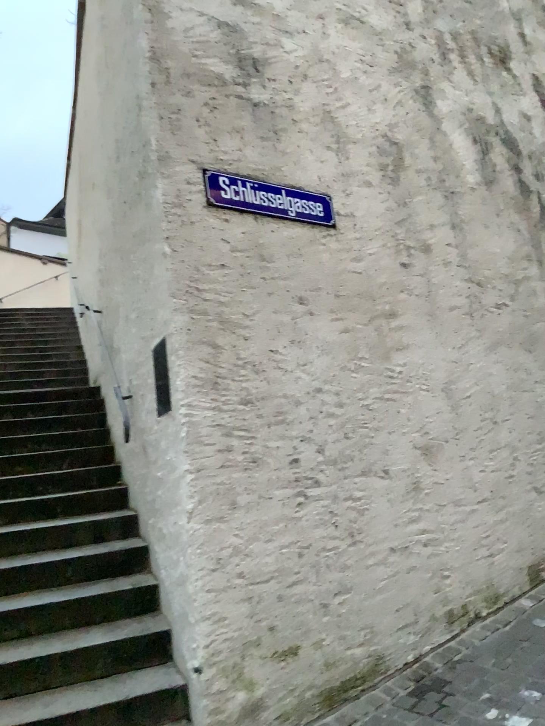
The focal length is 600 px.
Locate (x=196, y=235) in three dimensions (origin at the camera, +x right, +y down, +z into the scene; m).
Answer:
(-0.38, -0.61, 3.05)

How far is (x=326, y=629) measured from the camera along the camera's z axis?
289 centimetres

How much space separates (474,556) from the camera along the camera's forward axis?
3.64 metres

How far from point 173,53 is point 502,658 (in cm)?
363

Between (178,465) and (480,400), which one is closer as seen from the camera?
(178,465)

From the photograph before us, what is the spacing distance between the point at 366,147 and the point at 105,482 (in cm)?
305

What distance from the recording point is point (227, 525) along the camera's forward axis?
2742 millimetres

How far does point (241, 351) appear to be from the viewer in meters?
3.05

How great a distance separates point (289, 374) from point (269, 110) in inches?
64.9

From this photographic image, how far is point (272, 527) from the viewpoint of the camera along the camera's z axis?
2.88 metres

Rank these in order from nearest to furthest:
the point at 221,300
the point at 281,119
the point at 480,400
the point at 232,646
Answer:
the point at 232,646, the point at 221,300, the point at 281,119, the point at 480,400

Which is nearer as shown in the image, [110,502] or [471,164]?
[110,502]

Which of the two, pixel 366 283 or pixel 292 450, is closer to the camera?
pixel 292 450

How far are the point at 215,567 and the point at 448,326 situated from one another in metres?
2.32

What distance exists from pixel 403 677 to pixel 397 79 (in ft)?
13.1

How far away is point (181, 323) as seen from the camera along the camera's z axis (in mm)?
2904

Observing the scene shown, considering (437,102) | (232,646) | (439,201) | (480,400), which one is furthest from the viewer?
(437,102)

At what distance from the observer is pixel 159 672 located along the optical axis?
2842mm

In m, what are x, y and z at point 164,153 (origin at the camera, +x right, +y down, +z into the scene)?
(-0.57, -1.07, 3.21)

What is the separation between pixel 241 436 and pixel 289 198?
4.77ft

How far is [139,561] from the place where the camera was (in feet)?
12.1

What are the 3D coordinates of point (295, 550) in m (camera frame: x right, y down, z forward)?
(0.12, 0.94, 2.91)

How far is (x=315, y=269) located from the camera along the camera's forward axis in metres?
3.49
